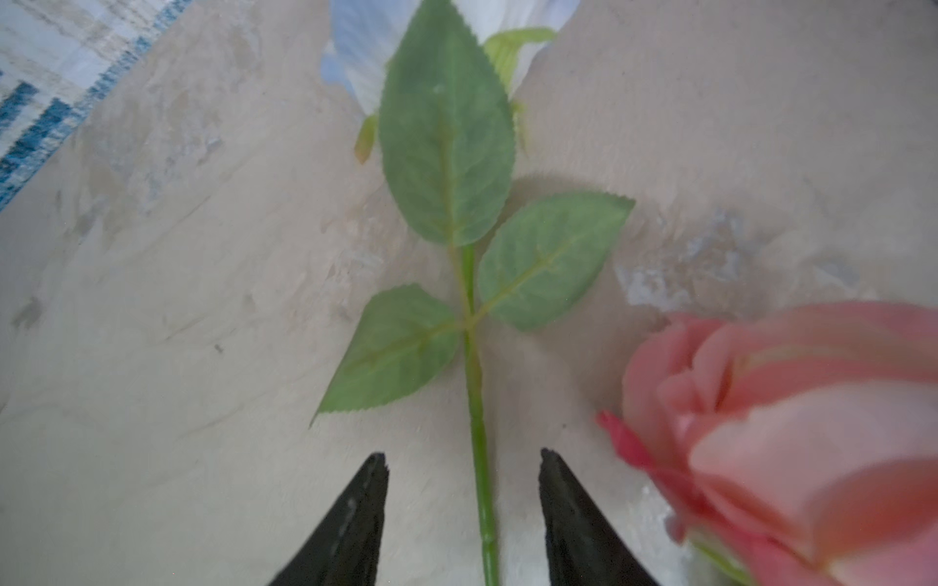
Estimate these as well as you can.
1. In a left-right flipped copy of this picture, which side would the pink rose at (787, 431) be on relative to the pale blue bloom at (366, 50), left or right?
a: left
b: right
a
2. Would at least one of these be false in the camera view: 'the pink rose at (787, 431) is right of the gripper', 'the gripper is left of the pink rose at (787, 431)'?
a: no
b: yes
a
